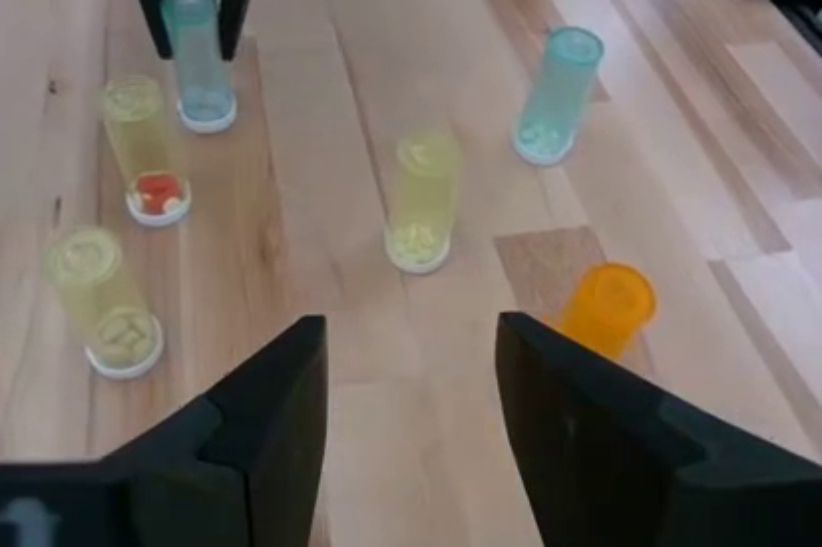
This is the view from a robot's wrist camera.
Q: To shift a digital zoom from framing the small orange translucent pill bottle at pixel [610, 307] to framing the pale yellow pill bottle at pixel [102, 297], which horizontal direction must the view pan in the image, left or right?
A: Left
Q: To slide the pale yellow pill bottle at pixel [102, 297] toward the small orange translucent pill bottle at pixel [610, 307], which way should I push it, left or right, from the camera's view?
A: Right
